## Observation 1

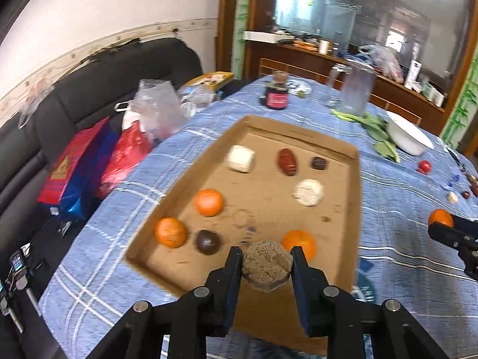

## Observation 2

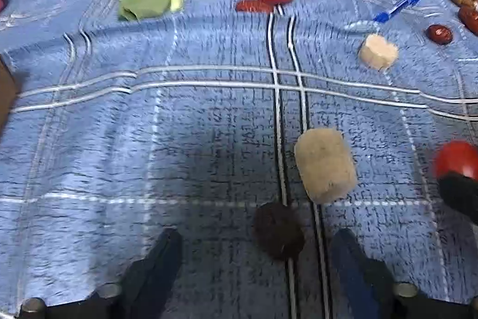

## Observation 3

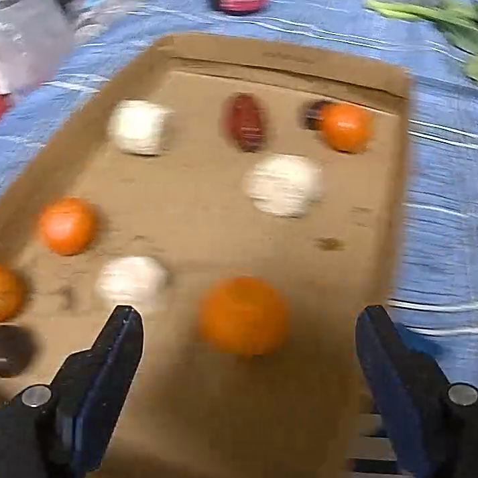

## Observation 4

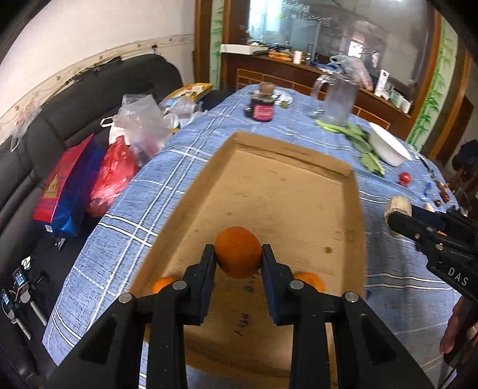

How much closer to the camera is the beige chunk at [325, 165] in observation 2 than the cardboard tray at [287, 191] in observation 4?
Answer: 12.7 centimeters.
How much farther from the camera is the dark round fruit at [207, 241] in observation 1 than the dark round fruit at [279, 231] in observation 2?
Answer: 7.2 centimeters.
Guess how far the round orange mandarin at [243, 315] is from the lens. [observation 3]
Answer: 16.3 centimeters.
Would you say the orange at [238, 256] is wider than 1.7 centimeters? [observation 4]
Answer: Yes.
